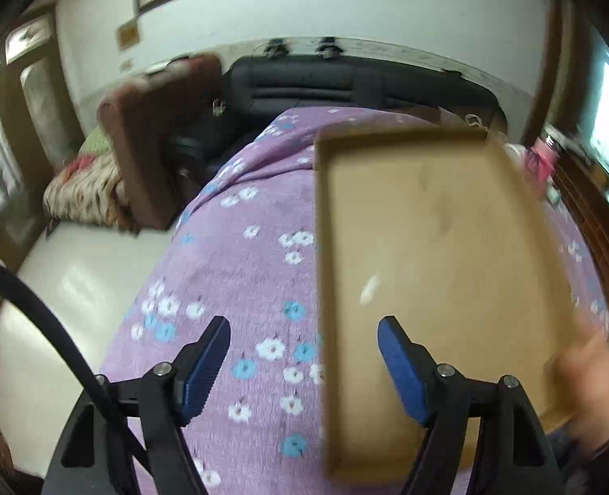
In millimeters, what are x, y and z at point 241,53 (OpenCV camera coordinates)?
(-428, -1357, 1292)

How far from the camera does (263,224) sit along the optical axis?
13.08 inches

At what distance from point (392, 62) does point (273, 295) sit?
1577 mm

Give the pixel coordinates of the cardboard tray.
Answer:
(437, 281)

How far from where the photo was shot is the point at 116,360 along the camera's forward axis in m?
0.197

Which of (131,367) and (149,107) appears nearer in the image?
(131,367)

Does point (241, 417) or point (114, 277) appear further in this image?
point (114, 277)

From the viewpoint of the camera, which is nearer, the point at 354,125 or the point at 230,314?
the point at 230,314

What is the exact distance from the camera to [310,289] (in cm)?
26.2

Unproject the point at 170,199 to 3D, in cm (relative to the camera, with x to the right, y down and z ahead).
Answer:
(-77.3, -28.6, 126.8)

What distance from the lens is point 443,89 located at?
3.535 feet

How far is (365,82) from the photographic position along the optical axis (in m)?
1.160

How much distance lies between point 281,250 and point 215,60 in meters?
1.692

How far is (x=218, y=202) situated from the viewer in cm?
36.2

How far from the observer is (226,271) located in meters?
0.281

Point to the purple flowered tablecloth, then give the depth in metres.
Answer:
(240,273), 0.279 metres

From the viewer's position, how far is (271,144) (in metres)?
0.420

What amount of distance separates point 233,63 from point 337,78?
27.56 inches

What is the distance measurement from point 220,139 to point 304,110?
2.338ft
